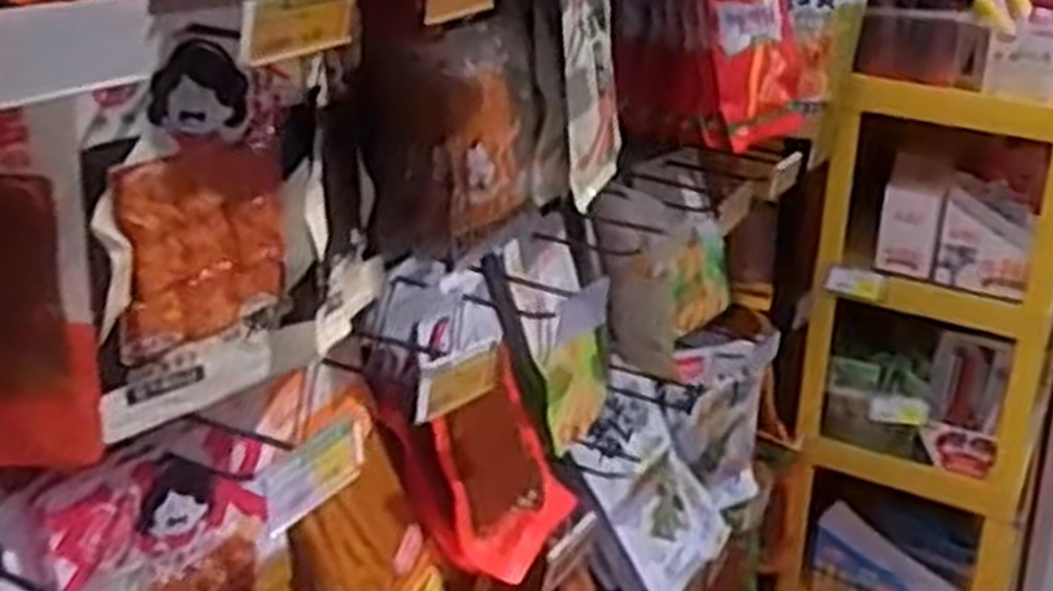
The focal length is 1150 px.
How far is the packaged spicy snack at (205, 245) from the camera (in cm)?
72.8
